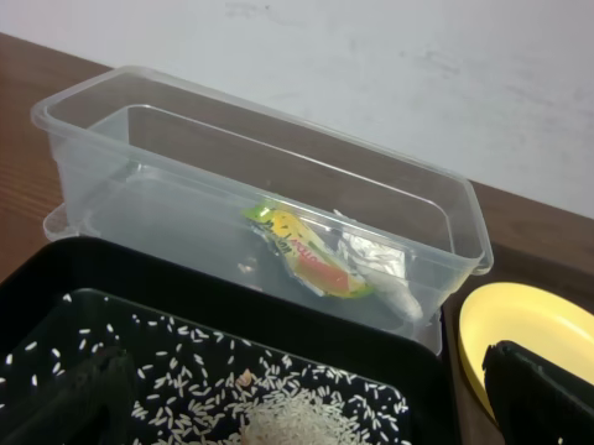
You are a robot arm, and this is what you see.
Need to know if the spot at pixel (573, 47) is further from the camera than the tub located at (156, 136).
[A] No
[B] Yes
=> B
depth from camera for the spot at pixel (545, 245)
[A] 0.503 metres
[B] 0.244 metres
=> A
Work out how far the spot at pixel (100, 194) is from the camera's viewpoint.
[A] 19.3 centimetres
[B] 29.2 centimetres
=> B
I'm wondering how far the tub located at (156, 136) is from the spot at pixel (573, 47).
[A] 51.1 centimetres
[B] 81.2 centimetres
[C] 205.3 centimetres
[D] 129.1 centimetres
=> A
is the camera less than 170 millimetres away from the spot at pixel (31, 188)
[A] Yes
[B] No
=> B
